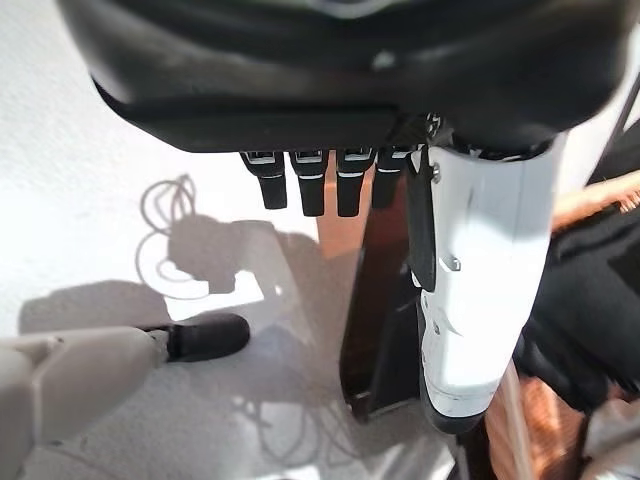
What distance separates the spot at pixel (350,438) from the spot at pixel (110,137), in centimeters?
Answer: 56.4
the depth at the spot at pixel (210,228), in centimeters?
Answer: 48.1
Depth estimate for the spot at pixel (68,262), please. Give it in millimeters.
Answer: 410
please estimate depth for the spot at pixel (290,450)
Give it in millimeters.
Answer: 462
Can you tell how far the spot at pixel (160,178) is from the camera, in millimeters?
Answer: 467
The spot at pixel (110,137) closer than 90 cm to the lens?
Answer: Yes
